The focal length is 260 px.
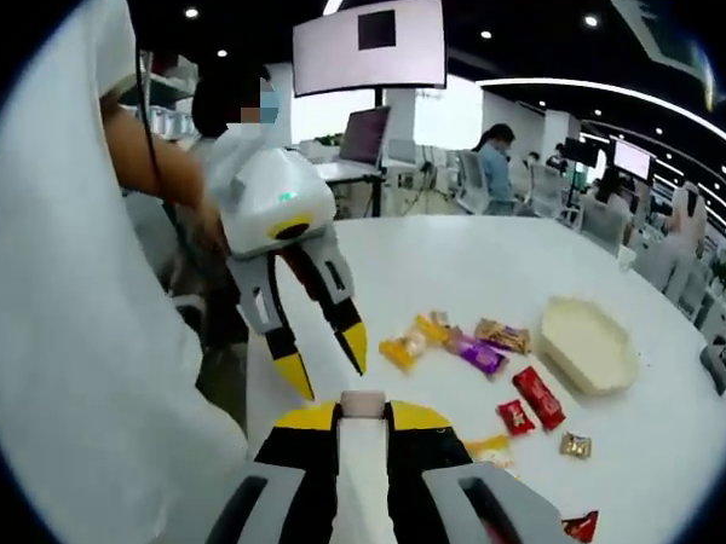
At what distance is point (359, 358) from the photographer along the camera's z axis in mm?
208

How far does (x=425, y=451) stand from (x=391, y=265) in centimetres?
42.2

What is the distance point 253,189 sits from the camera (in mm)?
129

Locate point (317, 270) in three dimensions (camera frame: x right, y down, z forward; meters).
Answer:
(-0.036, -0.002, 0.201)

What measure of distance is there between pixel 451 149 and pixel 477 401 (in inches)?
204.81

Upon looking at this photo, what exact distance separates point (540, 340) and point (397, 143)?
4.553 m

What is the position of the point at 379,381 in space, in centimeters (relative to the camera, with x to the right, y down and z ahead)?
(1.7, 11.7, 25.6)

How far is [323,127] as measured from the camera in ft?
12.350

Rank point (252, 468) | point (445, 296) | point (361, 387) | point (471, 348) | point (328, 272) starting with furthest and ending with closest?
point (445, 296) > point (471, 348) > point (361, 387) > point (328, 272) > point (252, 468)

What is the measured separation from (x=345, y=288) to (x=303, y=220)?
0.080 metres

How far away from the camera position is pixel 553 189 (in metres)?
1.856

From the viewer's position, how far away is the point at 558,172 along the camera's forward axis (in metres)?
1.742

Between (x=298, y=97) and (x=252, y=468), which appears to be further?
(x=298, y=97)

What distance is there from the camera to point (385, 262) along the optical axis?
1.609 ft

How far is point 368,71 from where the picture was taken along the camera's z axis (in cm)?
65.7

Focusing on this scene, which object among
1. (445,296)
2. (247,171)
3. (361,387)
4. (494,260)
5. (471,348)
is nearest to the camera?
(247,171)

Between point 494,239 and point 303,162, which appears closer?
point 303,162

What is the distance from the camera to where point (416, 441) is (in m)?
0.072

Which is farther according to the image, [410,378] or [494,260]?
[494,260]

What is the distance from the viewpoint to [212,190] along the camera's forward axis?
0.399 ft

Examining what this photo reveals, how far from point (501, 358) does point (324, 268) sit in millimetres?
232

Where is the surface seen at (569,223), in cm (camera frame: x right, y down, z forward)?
(190.5, -48.2, 177.7)

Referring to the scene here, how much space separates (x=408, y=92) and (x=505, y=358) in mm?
5071
